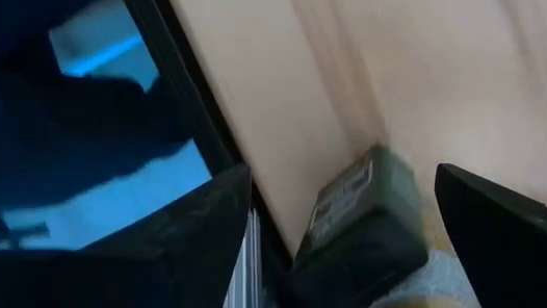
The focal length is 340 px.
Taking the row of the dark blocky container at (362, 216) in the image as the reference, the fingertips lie above it.
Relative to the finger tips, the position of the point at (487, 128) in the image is higher.
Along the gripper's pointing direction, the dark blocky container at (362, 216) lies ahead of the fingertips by 1.8 cm.
